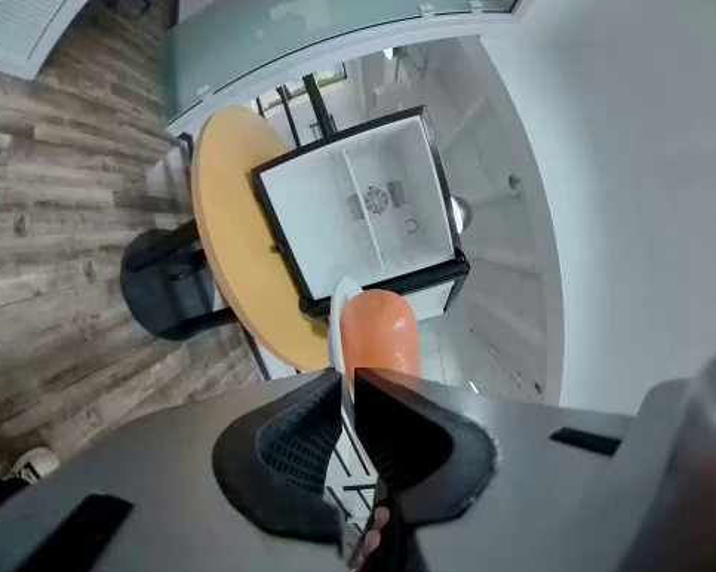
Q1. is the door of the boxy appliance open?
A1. yes, you can see right into it.

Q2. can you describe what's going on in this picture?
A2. a gripper with black fingers is holding a white plate with a rounded orange thing on it. in front of it, an open appliance with a white interior and a black frame sits on a round table. there's a wood-look floor on one side and a plain white wall on the other.

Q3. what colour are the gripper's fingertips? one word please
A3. black

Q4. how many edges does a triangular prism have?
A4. nine edges

Q5. From the camera's point of view, is point (415, 119) or the point at (381, 332) farther away?
A5. Point (415, 119)

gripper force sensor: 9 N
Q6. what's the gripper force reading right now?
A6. the gripper force sensor reads 9 N.

Q7. In this picture, how far from the camera is point (191, 255)?
A7. 109.8 cm

Q8. what's the real distance point (353, 156) to the point at (381, 332)
A8. 70.8 cm

